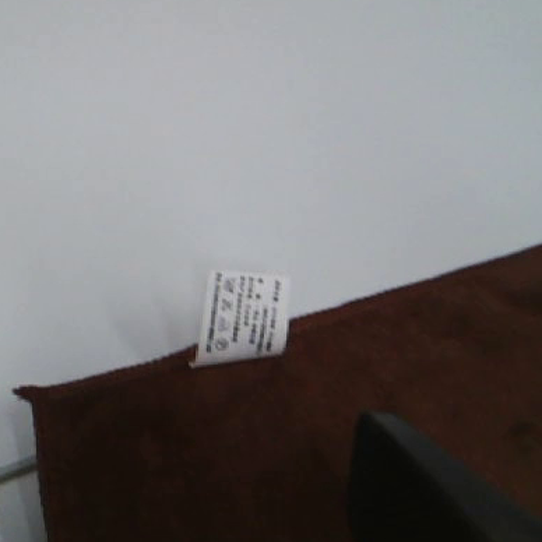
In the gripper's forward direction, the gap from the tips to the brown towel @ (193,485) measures 6.9 centimeters.
